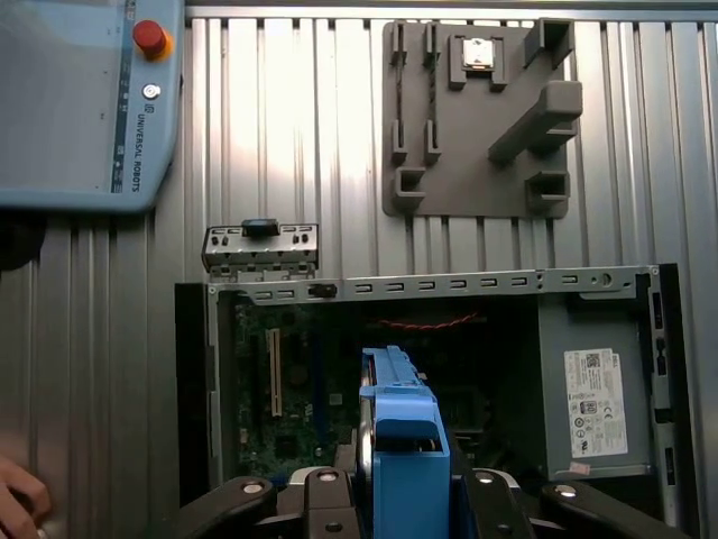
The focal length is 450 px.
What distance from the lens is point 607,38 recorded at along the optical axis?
51.6 cm

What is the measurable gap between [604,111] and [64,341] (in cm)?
64.8

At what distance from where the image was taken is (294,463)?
0.446 m

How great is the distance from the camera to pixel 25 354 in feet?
1.500

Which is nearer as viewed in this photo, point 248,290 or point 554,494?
point 554,494

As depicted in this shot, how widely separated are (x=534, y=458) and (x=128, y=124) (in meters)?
0.483

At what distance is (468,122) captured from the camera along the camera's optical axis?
0.490 metres

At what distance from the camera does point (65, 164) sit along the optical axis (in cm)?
44.3

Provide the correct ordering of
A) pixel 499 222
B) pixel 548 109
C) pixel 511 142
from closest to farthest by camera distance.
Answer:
pixel 548 109 < pixel 511 142 < pixel 499 222

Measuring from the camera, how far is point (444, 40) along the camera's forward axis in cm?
49.2

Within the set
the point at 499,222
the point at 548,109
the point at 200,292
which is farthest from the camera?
the point at 499,222

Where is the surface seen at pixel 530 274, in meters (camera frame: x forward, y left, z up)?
(0.313, -0.121, 0.001)

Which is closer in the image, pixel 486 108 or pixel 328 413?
pixel 328 413

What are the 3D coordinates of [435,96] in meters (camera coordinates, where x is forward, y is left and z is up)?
(0.480, -0.084, 0.194)

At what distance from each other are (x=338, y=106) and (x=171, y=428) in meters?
0.389

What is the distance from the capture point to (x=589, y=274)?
316 mm

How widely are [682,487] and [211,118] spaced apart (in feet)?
1.764

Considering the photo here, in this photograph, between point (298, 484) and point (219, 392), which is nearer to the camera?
point (298, 484)

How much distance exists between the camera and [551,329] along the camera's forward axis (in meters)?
0.326

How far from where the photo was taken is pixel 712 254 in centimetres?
50.3

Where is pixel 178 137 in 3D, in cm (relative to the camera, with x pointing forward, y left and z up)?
(48.0, 19.6, 15.0)

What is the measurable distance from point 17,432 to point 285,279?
0.350 m

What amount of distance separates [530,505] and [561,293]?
24.6 centimetres
